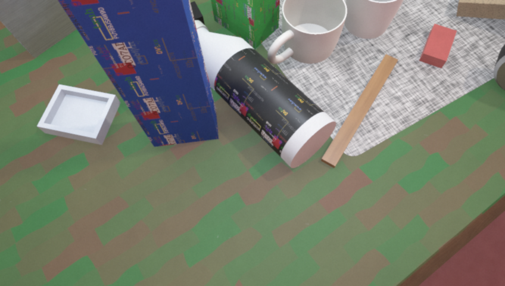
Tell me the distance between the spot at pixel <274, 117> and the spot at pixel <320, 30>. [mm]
190
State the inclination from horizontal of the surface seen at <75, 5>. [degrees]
90
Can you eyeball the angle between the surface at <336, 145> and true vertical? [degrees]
90
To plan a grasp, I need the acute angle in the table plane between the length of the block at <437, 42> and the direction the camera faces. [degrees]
30
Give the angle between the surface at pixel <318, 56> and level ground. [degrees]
83
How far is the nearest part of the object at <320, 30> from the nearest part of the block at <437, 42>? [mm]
107
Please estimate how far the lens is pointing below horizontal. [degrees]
65
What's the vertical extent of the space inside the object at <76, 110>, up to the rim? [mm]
12
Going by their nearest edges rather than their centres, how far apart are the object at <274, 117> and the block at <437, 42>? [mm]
167
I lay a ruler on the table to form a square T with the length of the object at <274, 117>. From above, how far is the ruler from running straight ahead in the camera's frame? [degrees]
49
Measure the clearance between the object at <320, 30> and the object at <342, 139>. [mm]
59
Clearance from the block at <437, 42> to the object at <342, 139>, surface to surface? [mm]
29
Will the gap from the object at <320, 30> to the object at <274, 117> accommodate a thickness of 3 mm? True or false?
true
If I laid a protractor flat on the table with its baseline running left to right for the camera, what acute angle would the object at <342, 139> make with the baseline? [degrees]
57
